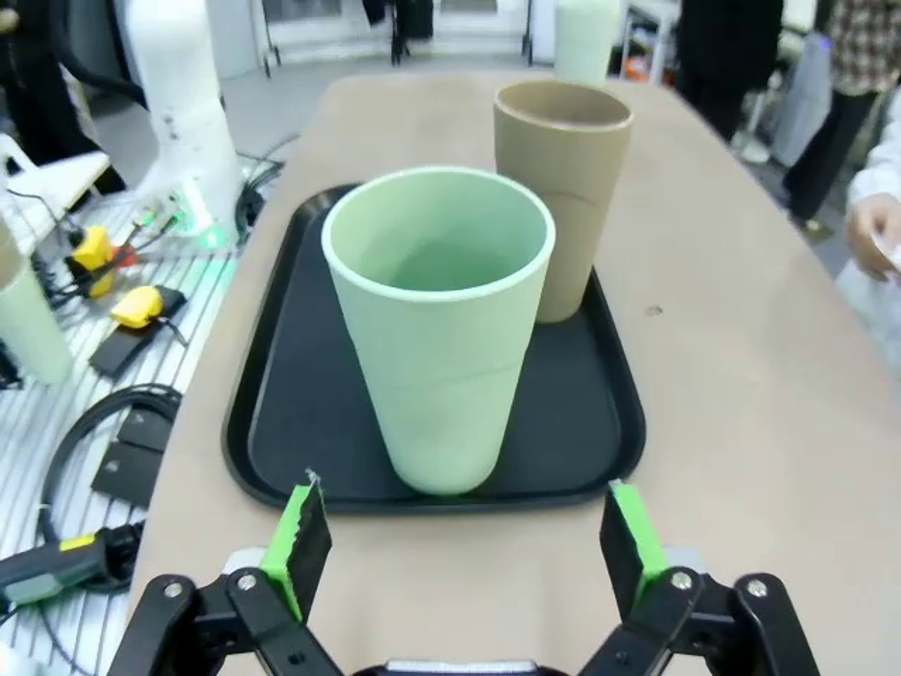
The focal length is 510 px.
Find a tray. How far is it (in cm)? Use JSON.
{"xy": [301, 414], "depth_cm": 32.1}
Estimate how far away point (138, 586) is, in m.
0.236
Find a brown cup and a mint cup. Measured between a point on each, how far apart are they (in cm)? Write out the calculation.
Brown cup: at (561, 133), depth ≈ 25.3 cm
Mint cup: at (437, 249), depth ≈ 23.8 cm
Gap in the image plane ≈ 9.5 cm
Depth gap = 25.3 - 23.8 = 1.5 cm
Total distance = sqrt(gap in the image plane^2 + depth gap^2) = sqrt(9.5^2 + 1.5^2) = 9.6 cm
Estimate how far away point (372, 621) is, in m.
0.235
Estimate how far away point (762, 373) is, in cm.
34.4
